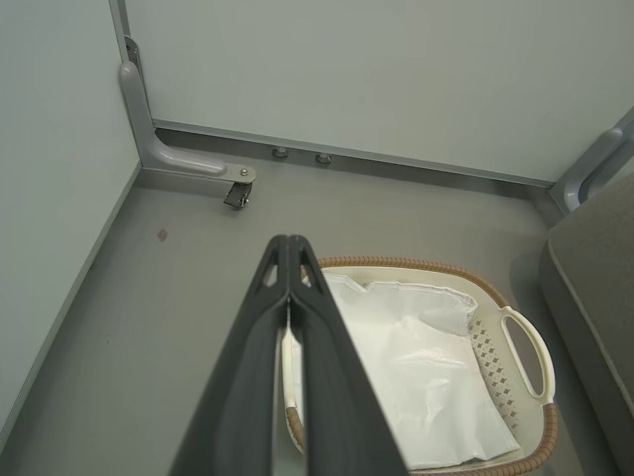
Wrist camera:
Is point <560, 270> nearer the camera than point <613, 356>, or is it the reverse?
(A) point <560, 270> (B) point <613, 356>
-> (B)
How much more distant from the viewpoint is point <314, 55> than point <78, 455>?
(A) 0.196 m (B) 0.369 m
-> (A)
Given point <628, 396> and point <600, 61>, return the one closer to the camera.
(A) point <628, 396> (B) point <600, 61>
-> (A)
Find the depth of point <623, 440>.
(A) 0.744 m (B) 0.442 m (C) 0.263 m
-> (B)
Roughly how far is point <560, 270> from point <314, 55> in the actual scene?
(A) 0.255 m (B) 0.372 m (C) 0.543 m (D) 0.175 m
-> (C)
